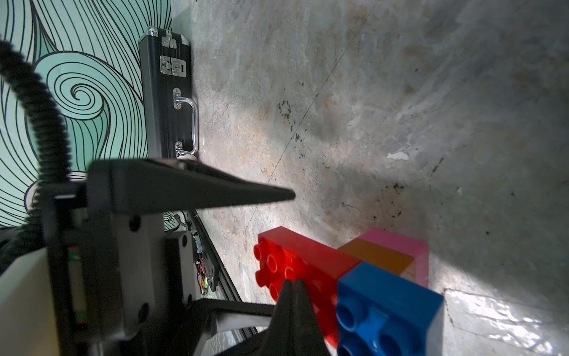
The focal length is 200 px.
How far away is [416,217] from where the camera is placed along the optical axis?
10.7cm

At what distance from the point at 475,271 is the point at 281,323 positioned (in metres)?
0.091

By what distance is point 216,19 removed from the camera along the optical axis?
0.879 feet

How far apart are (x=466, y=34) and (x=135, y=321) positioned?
0.602ft

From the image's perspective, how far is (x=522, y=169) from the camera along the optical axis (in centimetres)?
7.7

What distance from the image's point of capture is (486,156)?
0.278 ft

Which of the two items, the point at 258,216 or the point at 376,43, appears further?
the point at 258,216

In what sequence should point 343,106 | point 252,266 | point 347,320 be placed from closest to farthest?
1. point 347,320
2. point 343,106
3. point 252,266

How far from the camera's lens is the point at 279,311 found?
0.073 meters

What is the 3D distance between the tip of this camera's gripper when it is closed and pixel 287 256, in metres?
0.015

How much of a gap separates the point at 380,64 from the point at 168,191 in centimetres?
12.4

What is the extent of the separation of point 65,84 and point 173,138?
322mm

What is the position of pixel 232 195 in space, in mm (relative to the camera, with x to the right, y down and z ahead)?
(-26, 8, 90)

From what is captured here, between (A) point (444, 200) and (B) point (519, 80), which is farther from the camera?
(A) point (444, 200)

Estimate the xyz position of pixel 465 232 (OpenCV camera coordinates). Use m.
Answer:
(0.081, 0.024, 0.092)

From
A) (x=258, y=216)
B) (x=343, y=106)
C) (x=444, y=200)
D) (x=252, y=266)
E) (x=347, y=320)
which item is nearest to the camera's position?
(x=347, y=320)

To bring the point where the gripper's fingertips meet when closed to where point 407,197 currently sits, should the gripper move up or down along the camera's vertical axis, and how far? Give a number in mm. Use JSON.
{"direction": "up", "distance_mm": 40}

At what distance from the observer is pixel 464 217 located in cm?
9.2

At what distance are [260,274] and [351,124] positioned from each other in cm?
10.2

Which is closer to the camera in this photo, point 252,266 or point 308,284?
point 308,284

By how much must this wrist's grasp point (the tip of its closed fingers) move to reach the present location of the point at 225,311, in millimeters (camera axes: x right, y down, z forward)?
(-42, 30, 32)

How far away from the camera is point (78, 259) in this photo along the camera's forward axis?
0.074 meters

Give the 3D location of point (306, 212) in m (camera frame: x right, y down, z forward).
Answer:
(0.015, 0.029, 0.171)

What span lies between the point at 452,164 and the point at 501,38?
48 mm

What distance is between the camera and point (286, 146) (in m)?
0.183

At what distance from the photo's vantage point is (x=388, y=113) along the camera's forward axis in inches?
4.44

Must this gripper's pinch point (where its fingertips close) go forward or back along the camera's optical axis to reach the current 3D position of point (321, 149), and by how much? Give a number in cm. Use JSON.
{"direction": "forward", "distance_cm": 5.7}
